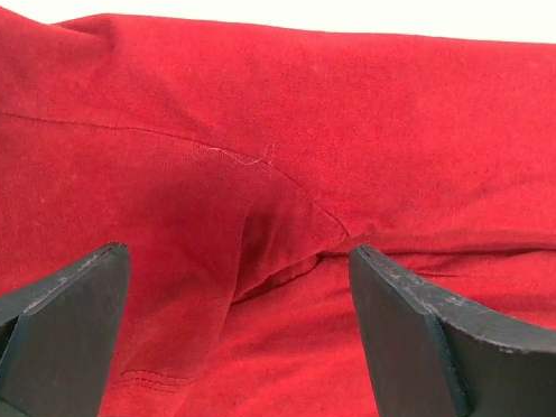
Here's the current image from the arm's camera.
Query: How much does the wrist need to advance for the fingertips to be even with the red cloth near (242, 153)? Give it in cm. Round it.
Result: 5
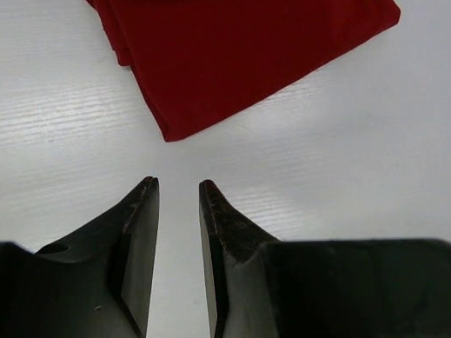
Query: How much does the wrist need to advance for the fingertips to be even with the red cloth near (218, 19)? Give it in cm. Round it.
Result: 18
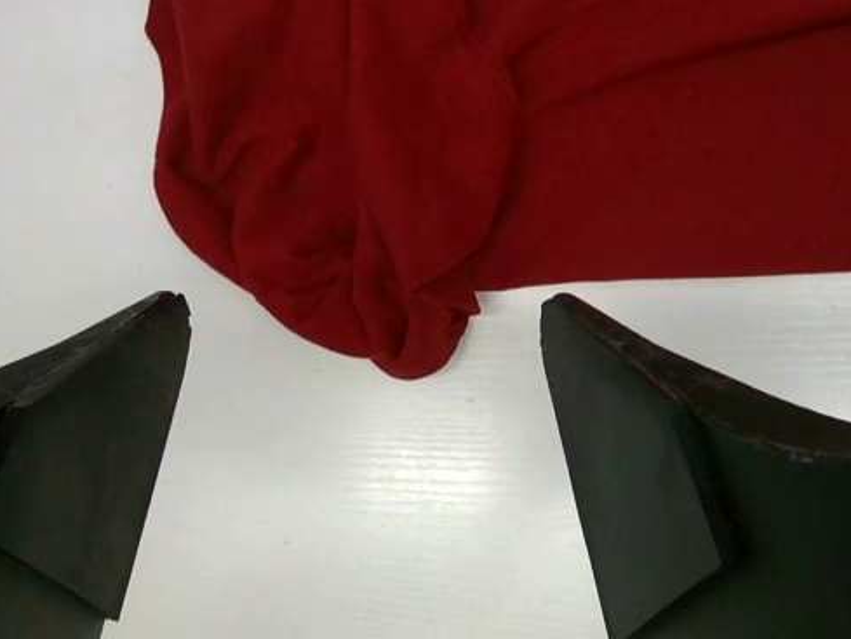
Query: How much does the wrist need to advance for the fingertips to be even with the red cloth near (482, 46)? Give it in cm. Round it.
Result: 18
